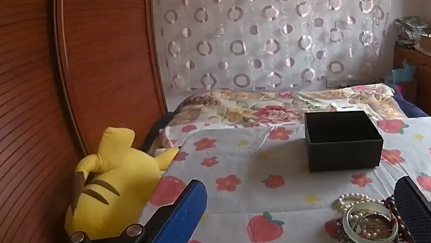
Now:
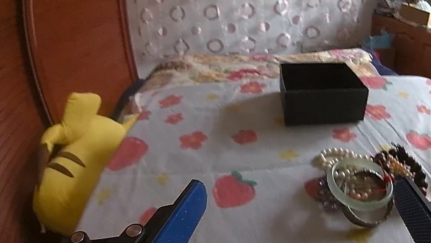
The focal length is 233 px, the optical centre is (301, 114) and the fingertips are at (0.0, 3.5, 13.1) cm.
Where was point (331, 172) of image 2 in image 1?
[346, 216]
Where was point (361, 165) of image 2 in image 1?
[373, 208]
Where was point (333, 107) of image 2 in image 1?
[352, 155]
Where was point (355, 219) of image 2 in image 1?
out of view
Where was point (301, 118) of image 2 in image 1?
[323, 166]
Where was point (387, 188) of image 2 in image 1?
[393, 228]
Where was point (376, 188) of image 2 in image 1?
[384, 229]
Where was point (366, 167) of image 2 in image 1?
[377, 211]
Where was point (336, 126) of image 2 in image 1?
[355, 172]
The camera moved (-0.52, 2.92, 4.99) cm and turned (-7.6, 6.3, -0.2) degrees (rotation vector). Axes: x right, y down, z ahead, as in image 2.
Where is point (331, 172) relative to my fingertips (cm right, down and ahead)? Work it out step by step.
In image 1: (346, 216)
Lens distortion: too large to triangulate
Depth by eye ≈ 23.8 cm
Right of the camera ≈ 3.1 cm
Down from the camera ≈ 6.1 cm
From the fingertips = (right, down, depth) - fingertips = (3.1, 6.1, 23.8) - (0.0, 3.5, 13.1) = (3.1, 2.6, 10.7) cm
Would closing now pinch that exact spot? no
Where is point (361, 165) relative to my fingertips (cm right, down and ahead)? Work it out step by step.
In image 1: (373, 208)
Lens distortion: too large to triangulate
Depth by eye ≈ 25.2 cm
Right of the camera ≈ 6.8 cm
Down from the camera ≈ 5.6 cm
From the fingertips = (right, down, depth) - fingertips = (6.8, 5.6, 25.2) - (0.0, 3.5, 13.1) = (6.8, 2.1, 12.1) cm
Would closing now pinch that exact spot? no
